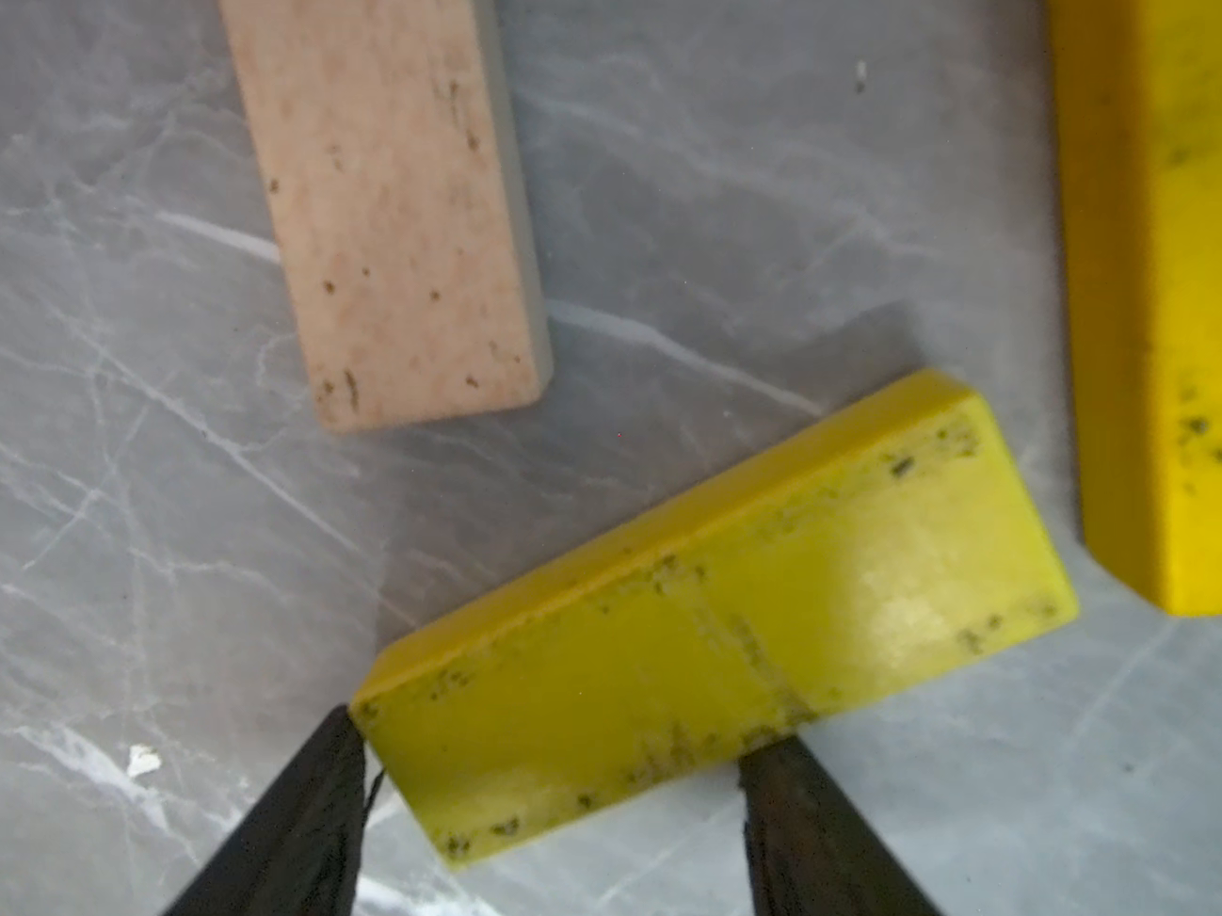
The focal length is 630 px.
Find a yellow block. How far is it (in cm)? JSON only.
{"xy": [858, 564], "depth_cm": 7.5}
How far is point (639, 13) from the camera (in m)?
0.081
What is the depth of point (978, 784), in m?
0.096
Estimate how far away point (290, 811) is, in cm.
7.3
